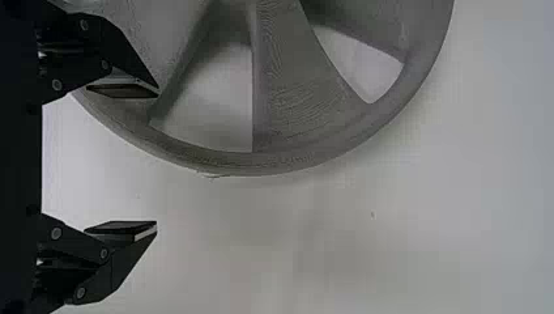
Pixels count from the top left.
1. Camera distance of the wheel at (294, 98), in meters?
0.225 m
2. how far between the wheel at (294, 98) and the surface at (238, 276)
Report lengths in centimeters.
15.1 cm
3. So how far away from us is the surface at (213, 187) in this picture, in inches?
9.0 in
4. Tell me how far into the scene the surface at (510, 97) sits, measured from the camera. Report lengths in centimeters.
24.0 cm
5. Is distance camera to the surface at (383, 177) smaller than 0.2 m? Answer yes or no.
No
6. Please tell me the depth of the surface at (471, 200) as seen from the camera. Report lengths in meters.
0.239 m
